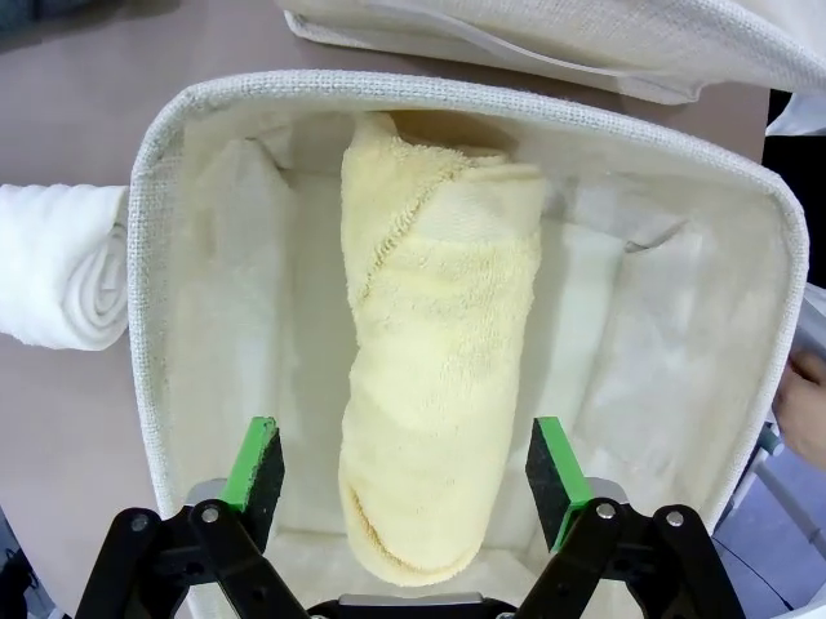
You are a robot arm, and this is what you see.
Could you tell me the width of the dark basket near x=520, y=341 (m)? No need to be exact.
Not in this picture.

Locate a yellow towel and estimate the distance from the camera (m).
x=433, y=350, 0.16 meters

